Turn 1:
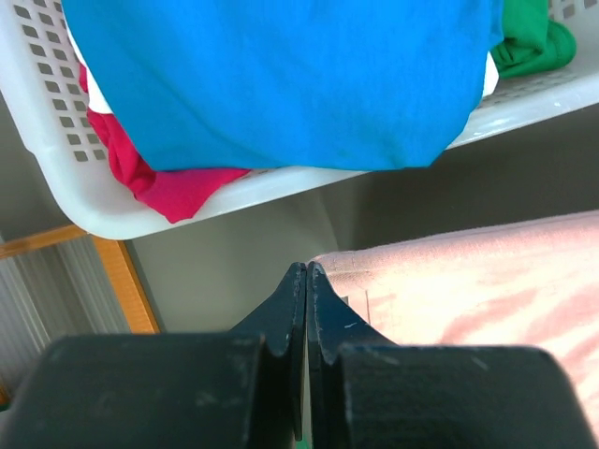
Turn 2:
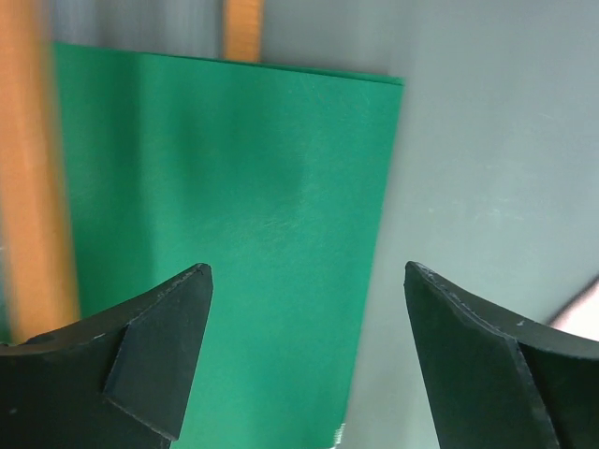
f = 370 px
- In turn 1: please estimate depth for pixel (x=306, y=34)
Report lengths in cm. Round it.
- The camera is separated from pixel (x=306, y=34) by 16 centimeters.
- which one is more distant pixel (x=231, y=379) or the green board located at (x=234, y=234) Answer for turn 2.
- Between the green board located at (x=234, y=234) and pixel (x=231, y=379), the one that lies farther from the camera is pixel (x=231, y=379).
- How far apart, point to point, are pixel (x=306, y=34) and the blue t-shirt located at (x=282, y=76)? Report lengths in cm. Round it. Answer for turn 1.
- Between pixel (x=306, y=34) and the blue t-shirt located at (x=282, y=76), the distance is 2 centimeters.
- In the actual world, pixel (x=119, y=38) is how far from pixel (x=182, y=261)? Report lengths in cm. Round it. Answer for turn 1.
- The segment joining pixel (x=119, y=38) and pixel (x=182, y=261) has a length of 19 centimeters.
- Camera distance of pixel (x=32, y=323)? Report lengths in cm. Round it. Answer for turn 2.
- The z-distance from the camera to pixel (x=32, y=323) is 23 centimeters.
